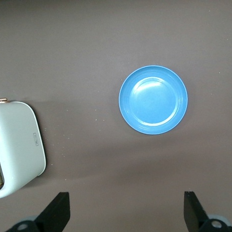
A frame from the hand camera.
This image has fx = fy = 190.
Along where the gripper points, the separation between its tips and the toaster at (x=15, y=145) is 29.5 cm.
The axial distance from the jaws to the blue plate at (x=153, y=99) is 42.0 cm.
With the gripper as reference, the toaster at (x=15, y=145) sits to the left.
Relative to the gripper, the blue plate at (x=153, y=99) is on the right.
